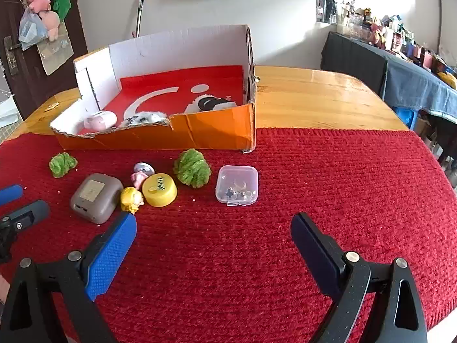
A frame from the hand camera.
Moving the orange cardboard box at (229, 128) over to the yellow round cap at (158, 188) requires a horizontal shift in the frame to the left.
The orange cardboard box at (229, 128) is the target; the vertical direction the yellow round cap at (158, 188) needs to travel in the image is up.
